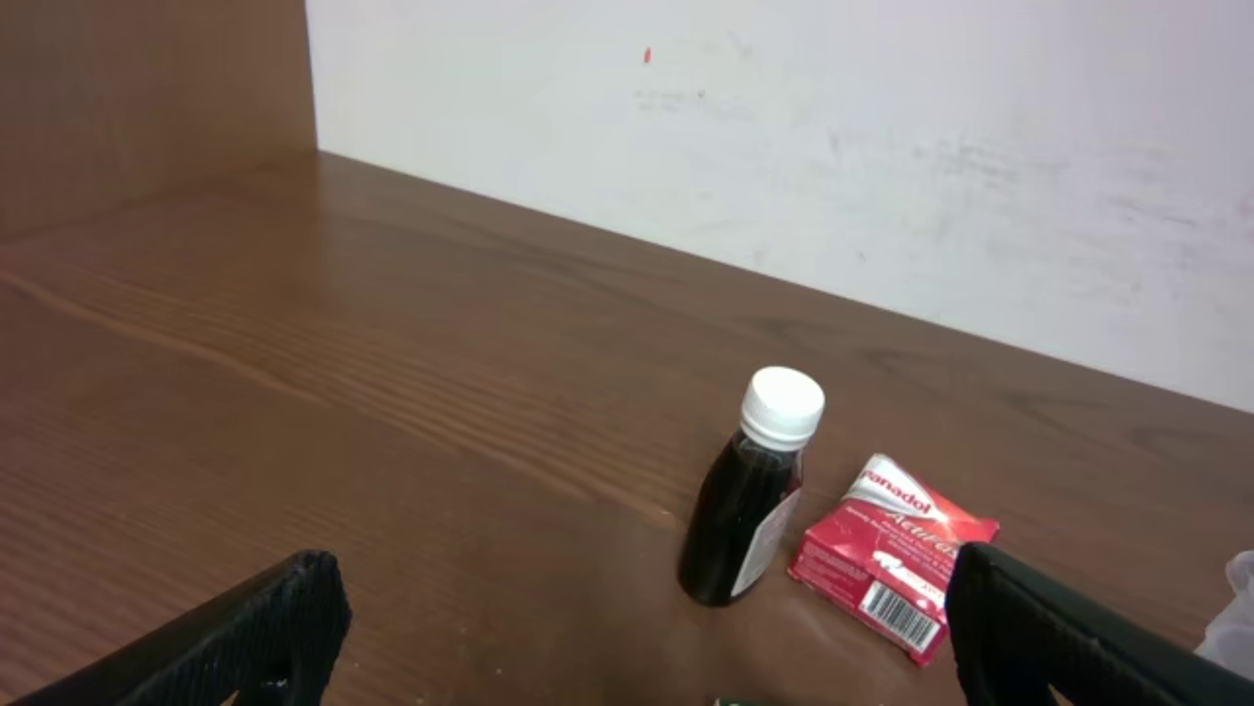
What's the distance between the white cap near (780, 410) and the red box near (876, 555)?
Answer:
4.0 inches
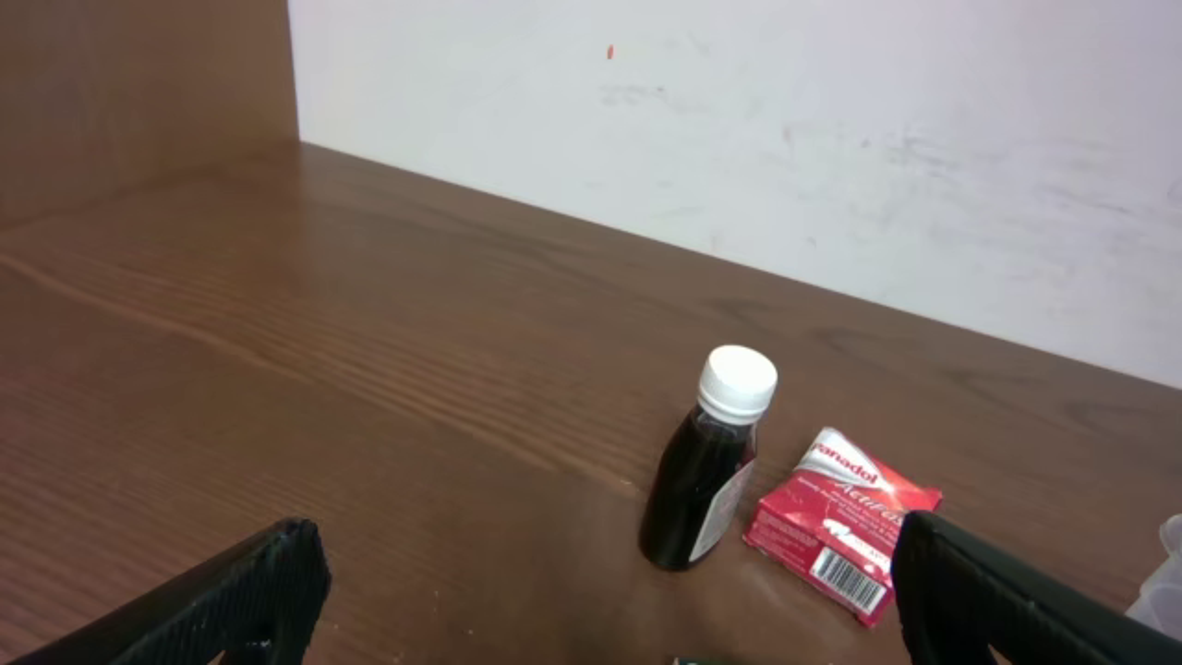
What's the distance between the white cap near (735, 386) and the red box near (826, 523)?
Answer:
4.0 inches
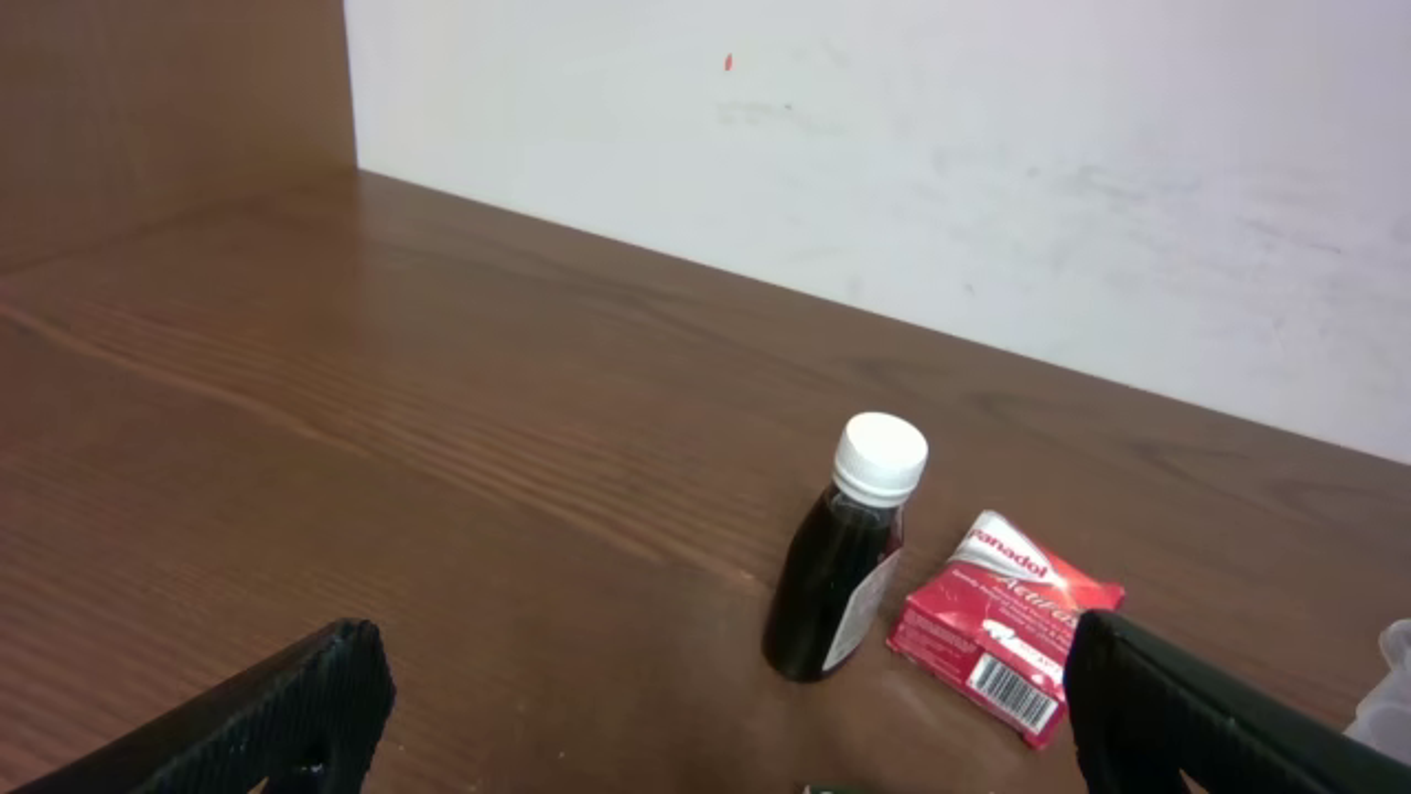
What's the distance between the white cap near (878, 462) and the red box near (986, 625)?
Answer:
4.0 inches
